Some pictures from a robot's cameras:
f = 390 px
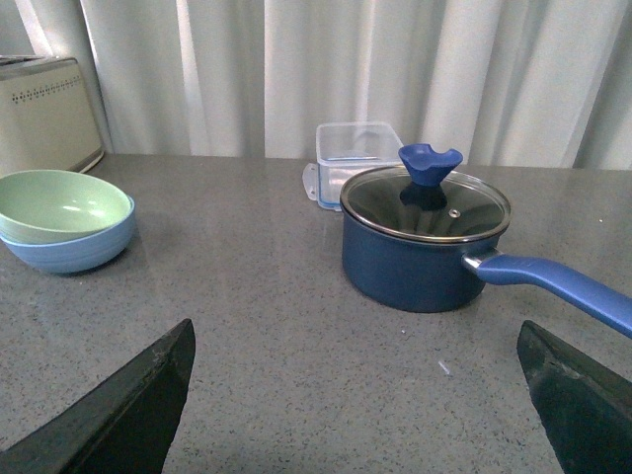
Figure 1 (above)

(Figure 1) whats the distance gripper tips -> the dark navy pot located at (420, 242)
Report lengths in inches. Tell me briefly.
roughly 10.0 inches

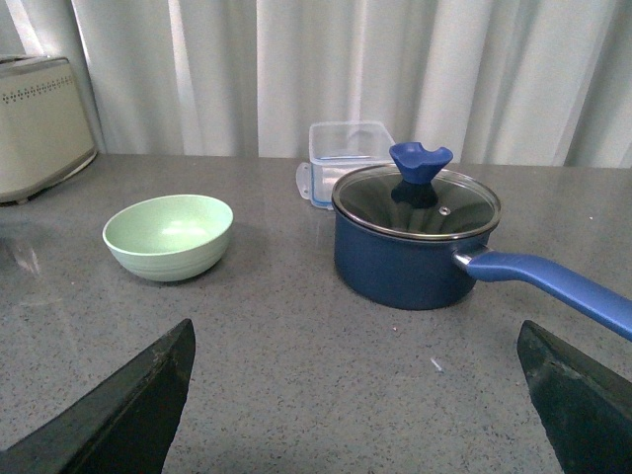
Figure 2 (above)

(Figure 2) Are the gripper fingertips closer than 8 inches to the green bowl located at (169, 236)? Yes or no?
No.

